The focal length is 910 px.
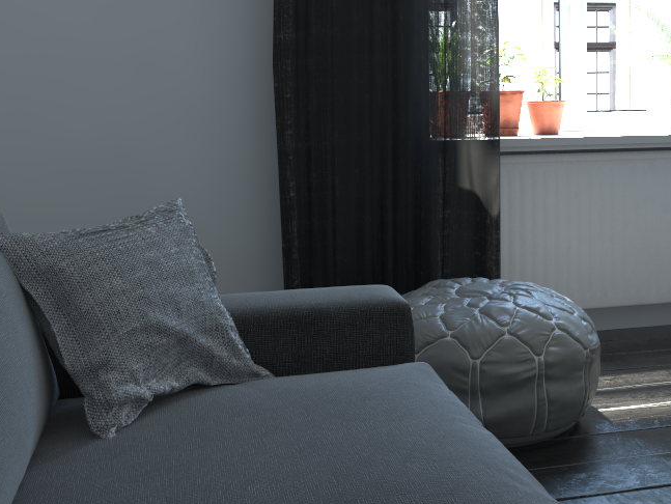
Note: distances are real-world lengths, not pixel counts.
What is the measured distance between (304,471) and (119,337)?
447 millimetres

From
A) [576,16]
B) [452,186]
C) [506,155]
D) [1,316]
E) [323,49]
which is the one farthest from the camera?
[576,16]

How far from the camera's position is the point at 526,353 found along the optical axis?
235cm

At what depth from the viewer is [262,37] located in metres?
3.08

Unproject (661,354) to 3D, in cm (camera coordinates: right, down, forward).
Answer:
(116, 36, 323)

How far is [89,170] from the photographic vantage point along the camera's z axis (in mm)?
3054

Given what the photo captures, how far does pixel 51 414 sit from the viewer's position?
1.71m

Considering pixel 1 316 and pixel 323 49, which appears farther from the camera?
pixel 323 49

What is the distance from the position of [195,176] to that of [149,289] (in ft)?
4.87

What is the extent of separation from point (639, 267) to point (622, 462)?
4.34 feet

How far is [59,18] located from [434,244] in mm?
1437

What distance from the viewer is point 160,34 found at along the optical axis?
302 cm

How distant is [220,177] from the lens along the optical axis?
123 inches

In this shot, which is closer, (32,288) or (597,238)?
(32,288)

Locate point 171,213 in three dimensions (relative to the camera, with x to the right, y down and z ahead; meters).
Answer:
(-0.33, -0.08, 1.86)

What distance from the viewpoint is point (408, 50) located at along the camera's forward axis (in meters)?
3.04

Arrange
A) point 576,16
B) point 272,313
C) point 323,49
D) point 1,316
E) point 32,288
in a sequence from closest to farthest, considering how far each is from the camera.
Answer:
point 1,316, point 32,288, point 272,313, point 323,49, point 576,16

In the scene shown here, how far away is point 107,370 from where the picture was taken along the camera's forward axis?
5.19 ft

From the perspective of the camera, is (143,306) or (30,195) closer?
(143,306)

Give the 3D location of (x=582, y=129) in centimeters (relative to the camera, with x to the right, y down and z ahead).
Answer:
(106, -52, 383)

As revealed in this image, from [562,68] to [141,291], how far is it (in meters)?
2.62

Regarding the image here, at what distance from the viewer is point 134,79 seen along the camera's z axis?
303 cm

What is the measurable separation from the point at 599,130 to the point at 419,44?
120 cm
